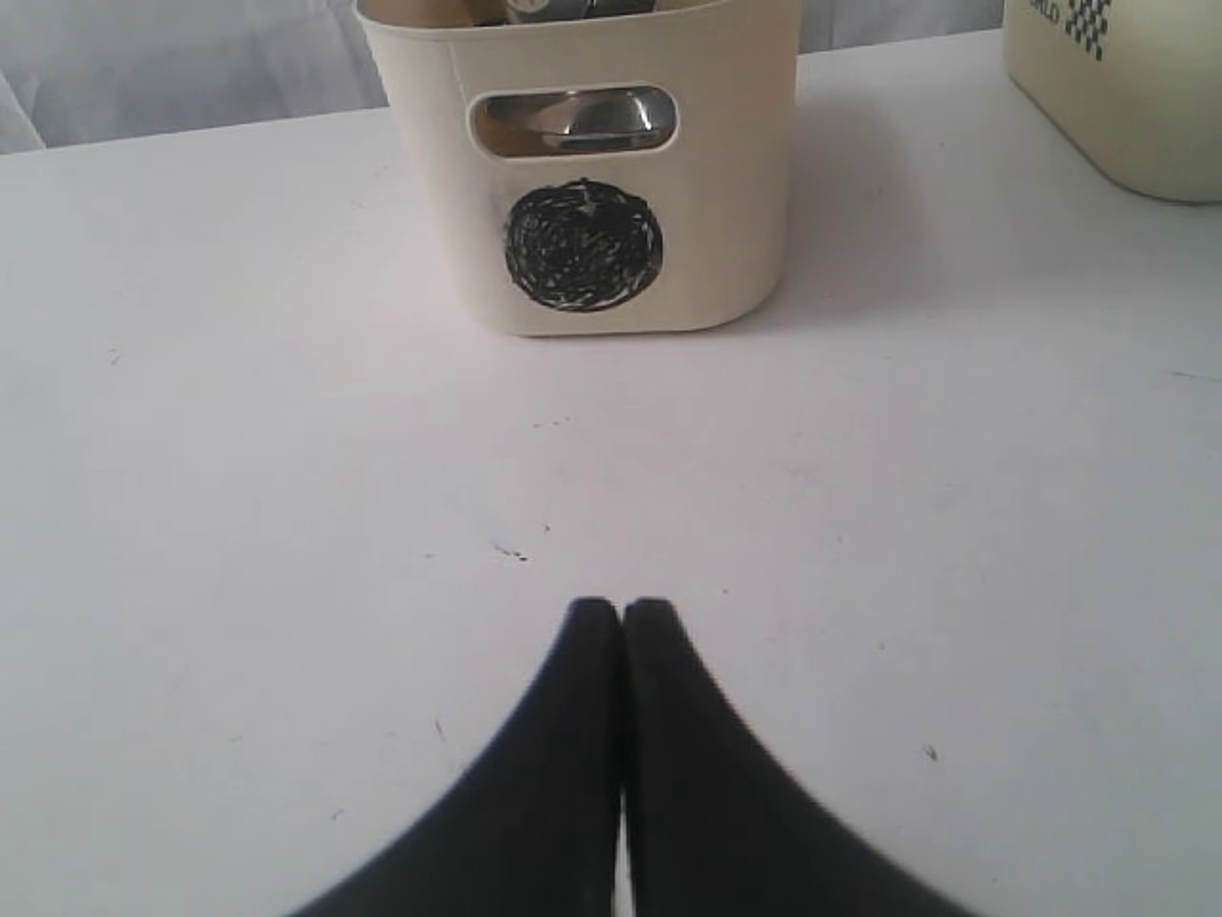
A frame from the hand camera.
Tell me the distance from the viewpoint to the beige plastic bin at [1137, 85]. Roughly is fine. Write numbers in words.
forty-five centimetres
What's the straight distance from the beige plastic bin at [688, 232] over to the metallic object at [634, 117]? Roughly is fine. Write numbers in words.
five centimetres
